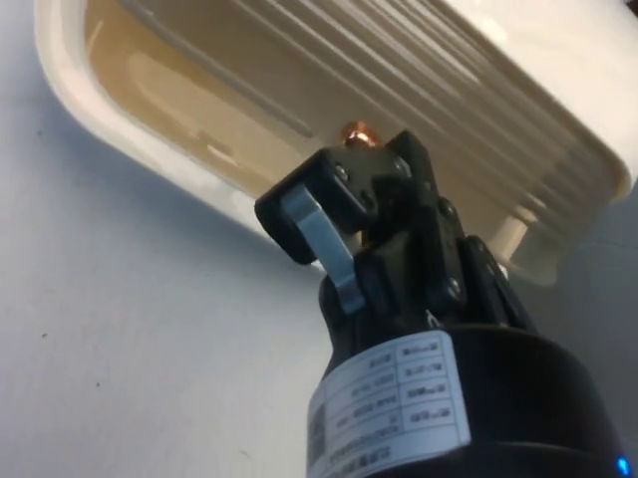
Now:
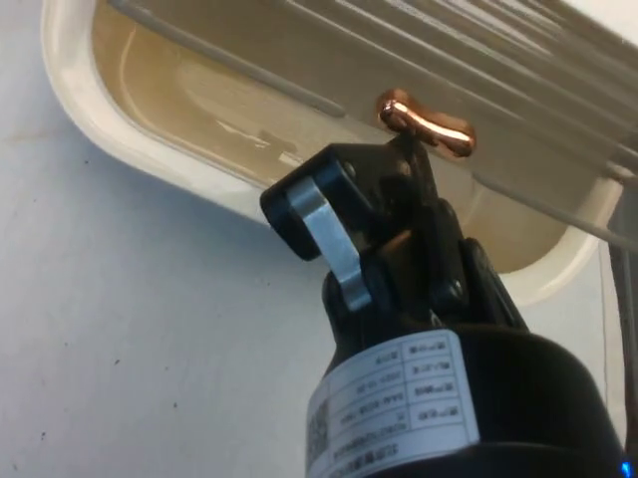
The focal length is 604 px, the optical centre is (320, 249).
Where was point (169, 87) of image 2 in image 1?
[125, 76]
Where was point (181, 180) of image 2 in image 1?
[151, 162]
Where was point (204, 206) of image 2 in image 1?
[145, 194]
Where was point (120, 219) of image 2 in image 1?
[59, 196]
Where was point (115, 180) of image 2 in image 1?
[59, 158]
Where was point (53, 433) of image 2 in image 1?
out of view
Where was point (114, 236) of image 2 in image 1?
[51, 212]
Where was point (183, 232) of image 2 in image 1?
[122, 216]
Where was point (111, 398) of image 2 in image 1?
[27, 374]
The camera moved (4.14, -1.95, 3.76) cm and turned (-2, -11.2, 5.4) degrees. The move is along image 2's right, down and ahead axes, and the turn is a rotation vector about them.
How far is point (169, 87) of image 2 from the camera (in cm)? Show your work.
Same point in image 1: (125, 76)
Lens distortion: small
With the camera's turn undone = (125, 76) rotated by (2, 11.2, -5.4) degrees = (232, 74)
Shift in x = 232 − 169 = 63 px
Pixels from centre = 232 − 320 = -88 px
Depth = (focal length × move right − pixels from centre × move ahead) / shift = (604 × 4.14 − (-88) × 3.76) / 63 = (2500.56 − (-330.88)) / 63 = 2831.44 / 63 = 44.9 cm
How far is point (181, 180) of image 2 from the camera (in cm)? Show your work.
Same point in image 1: (151, 162)
Lens distortion: small
With the camera's turn undone = (151, 162) rotated by (2, 11.2, -5.4) degrees = (264, 154)
Shift in x = 264 − 181 = 83 px
Pixels from centre = 264 − 320 = -56 px
Depth = (focal length × move right − pixels from centre × move ahead) / shift = (604 × 4.14 − (-56) × 3.76) / 83 = (2500.56 − (-210.56)) / 83 = 2711.12 / 83 = 32.7 cm
